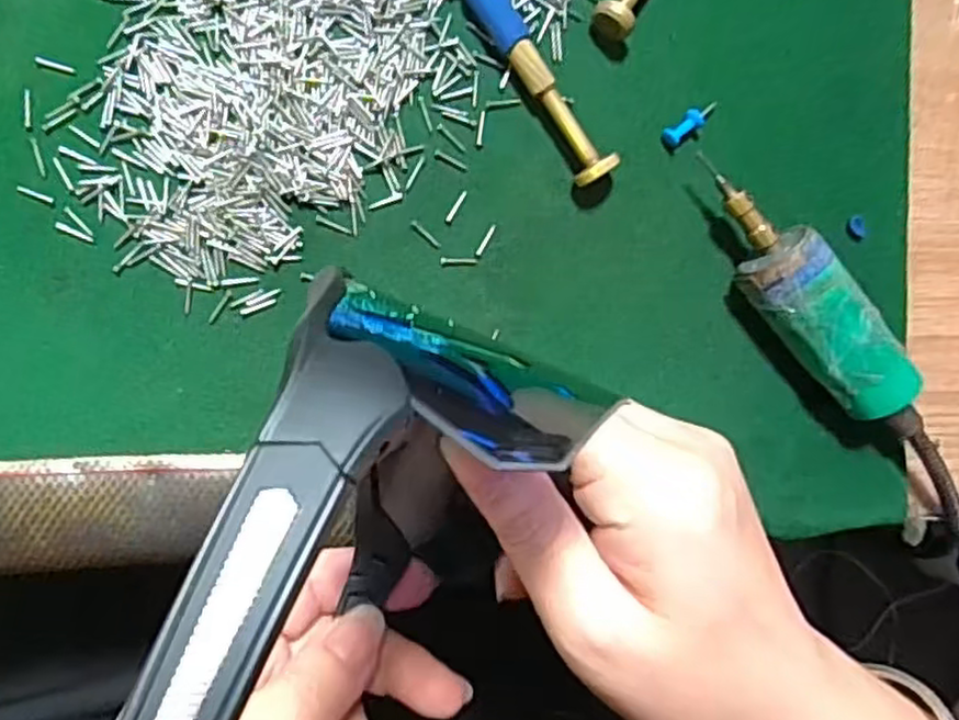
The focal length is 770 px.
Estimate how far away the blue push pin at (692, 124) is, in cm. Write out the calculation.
Edge pixels: (664, 146), (716, 102)
True size ≈ 2.4 cm
Size in pixels = sqrt((716 - 664)^2 + (146 - 102)^2) = 68 px
Depth = focal length * true size / size in pixels = 770 * 2.4 / 68 = 27.2 cm
